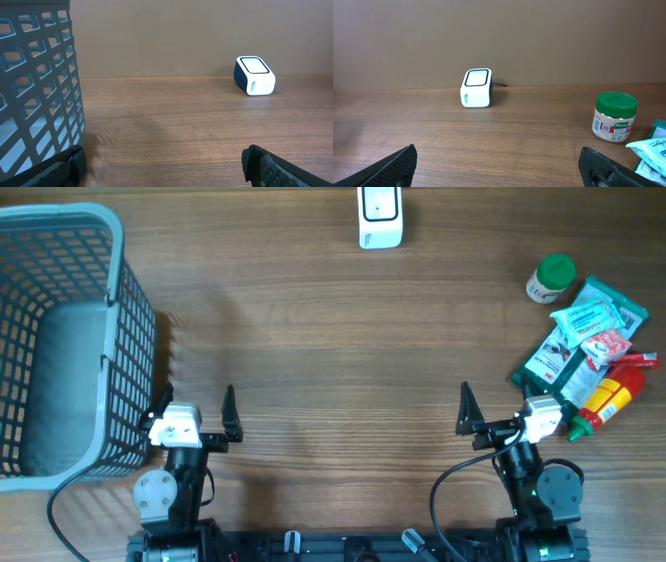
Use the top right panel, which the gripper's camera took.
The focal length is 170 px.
(1) hmm, the green-lidded jar at [614, 117]... left of my hand or right?
Options: left | right
Solution: right
(2) How far ahead of the fingertips, along the gripper's axis, is the green-lidded jar at [614, 117]?
Options: 19.1 cm | 9.6 cm
Solution: 19.1 cm
